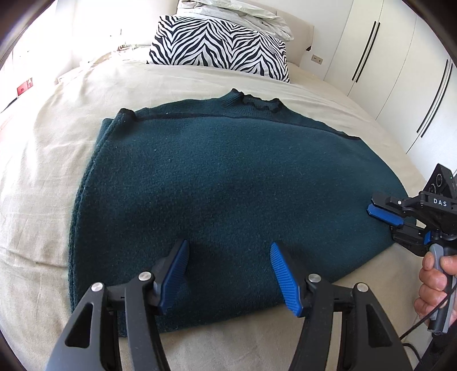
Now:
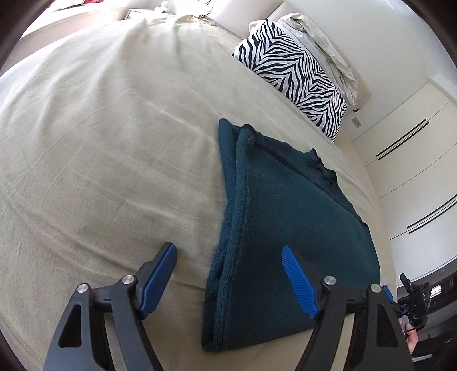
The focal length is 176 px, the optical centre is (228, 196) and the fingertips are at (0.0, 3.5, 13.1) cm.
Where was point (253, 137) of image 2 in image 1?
[127, 115]
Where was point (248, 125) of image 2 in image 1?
[122, 109]
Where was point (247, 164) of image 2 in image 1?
[106, 141]
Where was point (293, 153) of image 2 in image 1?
[200, 104]
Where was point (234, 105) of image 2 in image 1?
[127, 102]
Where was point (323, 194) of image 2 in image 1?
[254, 122]
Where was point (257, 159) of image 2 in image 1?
[134, 131]
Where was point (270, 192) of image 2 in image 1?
[139, 152]
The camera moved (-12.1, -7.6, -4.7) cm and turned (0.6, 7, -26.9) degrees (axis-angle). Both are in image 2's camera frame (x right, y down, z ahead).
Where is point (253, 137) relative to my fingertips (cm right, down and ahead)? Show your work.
Same point in image 1: (127, 115)
Lens distortion: too large to triangulate
Estimated depth ≈ 21.9 cm
Right of the camera ≈ 3.3 cm
Down from the camera ≈ -7.8 cm
Offset = (right, down, depth) - fingertips = (3.3, -7.8, 21.9) - (0.0, 3.5, 13.1) = (3.3, -11.3, 8.8) cm
Would closing now pinch that exact spot? no
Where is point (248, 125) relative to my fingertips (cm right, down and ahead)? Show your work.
Same point in image 1: (122, 109)
Lens distortion: too large to triangulate
Estimated depth ≈ 22.2 cm
Right of the camera ≈ 2.8 cm
Down from the camera ≈ -9.5 cm
Offset = (right, down, depth) - fingertips = (2.8, -9.5, 22.2) - (0.0, 3.5, 13.1) = (2.8, -13.0, 9.1) cm
Would closing now pinch that exact spot? no
